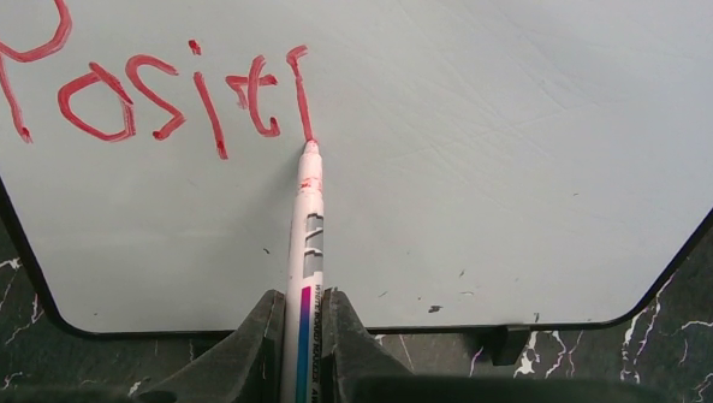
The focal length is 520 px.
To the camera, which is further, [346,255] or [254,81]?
[346,255]

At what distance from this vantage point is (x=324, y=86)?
6.85 inches

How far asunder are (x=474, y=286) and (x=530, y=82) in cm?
10.8

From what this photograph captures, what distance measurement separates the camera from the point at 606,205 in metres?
0.226

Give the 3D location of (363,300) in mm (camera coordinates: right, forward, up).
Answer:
(3, 248, -47)

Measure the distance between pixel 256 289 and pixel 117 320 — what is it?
0.068m

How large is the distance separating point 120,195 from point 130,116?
0.035 meters

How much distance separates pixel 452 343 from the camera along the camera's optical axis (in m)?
0.298

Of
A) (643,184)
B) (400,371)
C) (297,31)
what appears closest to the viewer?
(400,371)

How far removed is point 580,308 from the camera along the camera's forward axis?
274 mm

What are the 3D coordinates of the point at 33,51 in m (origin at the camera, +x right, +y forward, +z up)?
(-0.097, 0.154, 0.045)

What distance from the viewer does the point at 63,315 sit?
0.229m

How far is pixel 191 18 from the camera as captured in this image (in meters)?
0.155

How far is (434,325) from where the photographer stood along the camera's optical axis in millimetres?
270

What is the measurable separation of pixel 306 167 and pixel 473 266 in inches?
4.17

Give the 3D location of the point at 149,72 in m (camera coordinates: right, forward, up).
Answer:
(-0.065, 0.163, 0.040)

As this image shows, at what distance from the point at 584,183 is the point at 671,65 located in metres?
0.052

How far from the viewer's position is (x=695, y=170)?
217mm

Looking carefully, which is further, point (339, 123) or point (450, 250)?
point (450, 250)

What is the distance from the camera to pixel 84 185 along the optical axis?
0.611 ft

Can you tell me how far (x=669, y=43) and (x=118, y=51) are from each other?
176 millimetres

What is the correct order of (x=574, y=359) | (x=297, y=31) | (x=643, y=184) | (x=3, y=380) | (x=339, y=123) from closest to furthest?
(x=297, y=31)
(x=339, y=123)
(x=643, y=184)
(x=3, y=380)
(x=574, y=359)

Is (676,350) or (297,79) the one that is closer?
(297,79)
